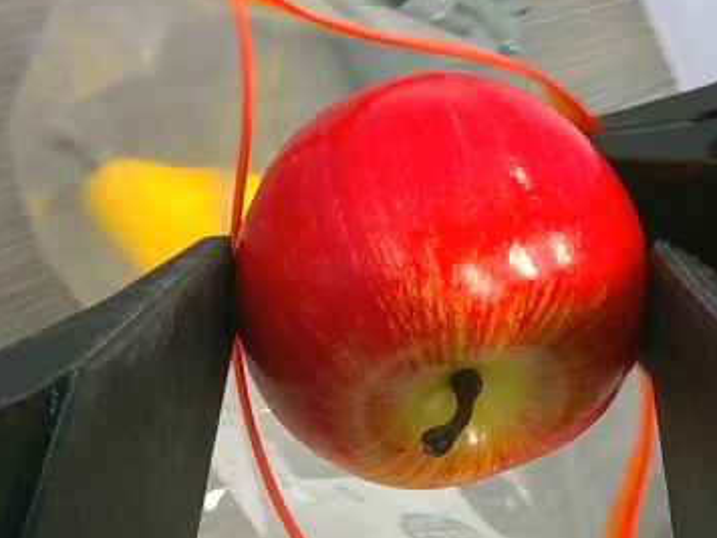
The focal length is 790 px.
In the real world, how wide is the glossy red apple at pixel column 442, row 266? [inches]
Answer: 2.7 inches.
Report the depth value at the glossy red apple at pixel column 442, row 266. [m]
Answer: 0.115 meters.
